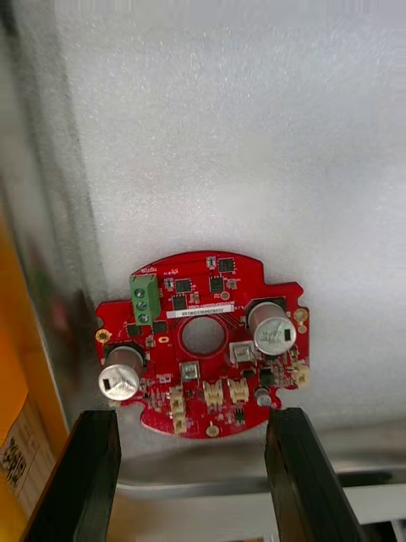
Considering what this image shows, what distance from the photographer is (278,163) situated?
12.2 centimetres

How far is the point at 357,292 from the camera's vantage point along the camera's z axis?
14.5 cm

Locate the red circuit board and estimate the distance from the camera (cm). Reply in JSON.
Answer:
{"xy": [204, 344], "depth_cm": 14.6}

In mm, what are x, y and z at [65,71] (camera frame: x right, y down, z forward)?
(-42, -63, 108)

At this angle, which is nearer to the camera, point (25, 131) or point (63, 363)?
point (25, 131)

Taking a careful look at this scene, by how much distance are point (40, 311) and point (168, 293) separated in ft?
0.159

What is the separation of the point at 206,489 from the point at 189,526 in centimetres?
8.4

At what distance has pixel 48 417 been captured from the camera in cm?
14.0

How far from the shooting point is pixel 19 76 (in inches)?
3.95

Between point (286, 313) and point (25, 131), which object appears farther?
point (286, 313)

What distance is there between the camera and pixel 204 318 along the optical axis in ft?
0.462

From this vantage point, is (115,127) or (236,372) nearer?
(115,127)

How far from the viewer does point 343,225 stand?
13.3 centimetres

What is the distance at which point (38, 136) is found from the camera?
0.111 m

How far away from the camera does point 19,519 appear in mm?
120

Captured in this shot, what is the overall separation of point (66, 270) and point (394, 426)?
0.181 m

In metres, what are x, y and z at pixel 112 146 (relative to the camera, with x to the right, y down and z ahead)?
(-0.029, -0.041, 0.117)

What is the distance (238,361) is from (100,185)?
0.093 m
